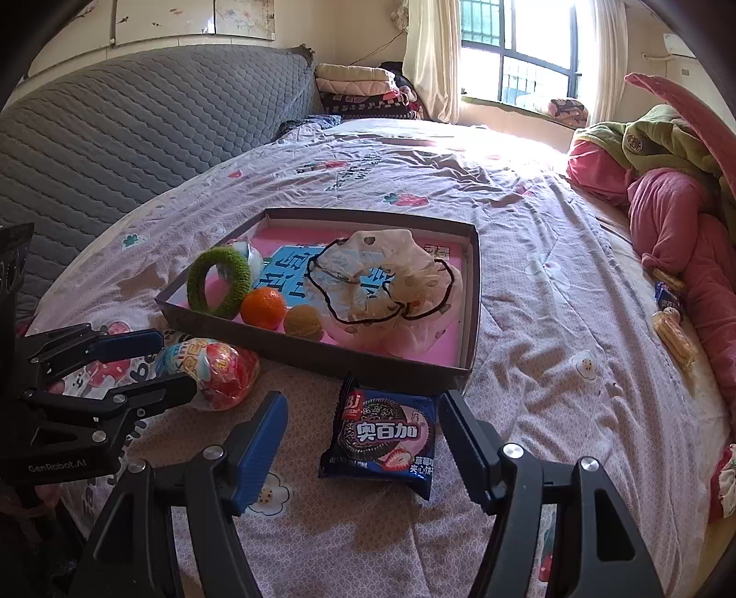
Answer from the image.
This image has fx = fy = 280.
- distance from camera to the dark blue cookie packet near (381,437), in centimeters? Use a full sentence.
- From where the picture was taken, the dark blue cookie packet near (381,437) is about 14.8 cm away.
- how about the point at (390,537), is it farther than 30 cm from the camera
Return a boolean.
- False
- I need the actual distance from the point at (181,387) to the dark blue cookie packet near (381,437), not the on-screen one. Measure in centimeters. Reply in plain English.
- Straight-line distance, the point at (181,387) to the dark blue cookie packet near (381,437): 11.5 cm.
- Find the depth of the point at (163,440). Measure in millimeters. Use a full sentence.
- The point at (163,440) sits 165 mm from the camera.
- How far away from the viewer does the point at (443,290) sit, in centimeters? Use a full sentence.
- The distance from the camera to the point at (443,290) is 17.3 cm.
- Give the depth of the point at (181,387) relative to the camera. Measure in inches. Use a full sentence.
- The depth of the point at (181,387) is 5.1 in.
